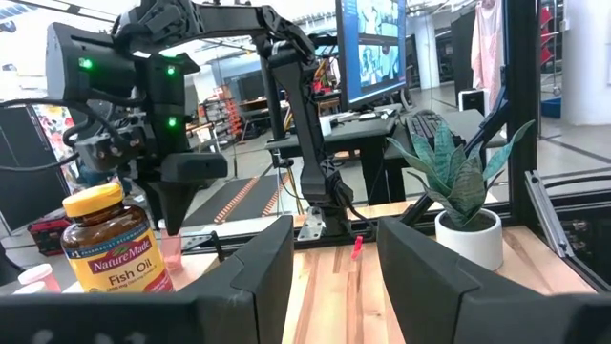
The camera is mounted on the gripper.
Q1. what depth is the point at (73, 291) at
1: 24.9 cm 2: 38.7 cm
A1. 2

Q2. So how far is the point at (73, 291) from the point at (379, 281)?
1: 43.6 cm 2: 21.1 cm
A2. 1

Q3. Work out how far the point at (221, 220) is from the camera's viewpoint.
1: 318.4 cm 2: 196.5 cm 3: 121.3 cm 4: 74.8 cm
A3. 1

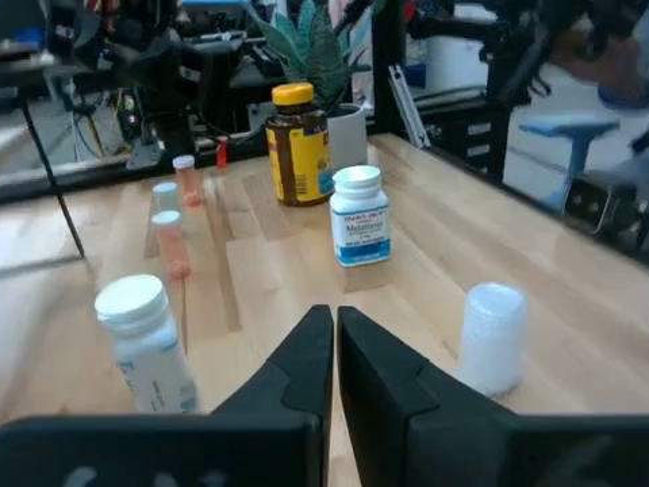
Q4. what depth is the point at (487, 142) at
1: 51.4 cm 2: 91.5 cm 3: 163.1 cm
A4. 2

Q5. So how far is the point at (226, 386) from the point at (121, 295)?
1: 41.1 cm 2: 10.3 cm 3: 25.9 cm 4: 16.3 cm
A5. 2

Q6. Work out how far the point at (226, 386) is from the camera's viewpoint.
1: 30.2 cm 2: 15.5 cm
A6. 1

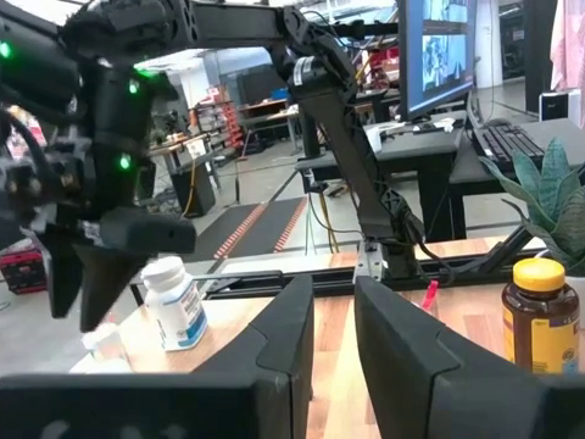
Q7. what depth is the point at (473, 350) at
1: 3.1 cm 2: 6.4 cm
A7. 2

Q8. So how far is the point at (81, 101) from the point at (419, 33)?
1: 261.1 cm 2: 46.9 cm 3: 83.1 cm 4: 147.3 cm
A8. 3

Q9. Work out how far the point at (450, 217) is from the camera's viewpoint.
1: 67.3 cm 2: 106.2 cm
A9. 2

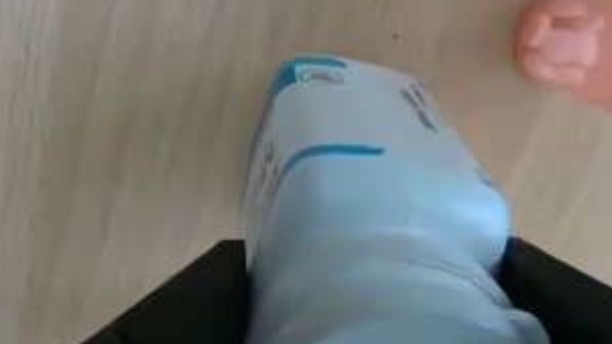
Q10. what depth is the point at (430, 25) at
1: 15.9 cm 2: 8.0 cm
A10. 1

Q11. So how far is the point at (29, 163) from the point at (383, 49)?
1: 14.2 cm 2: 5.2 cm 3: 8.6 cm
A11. 3

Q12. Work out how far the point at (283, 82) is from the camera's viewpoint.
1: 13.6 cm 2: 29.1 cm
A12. 1

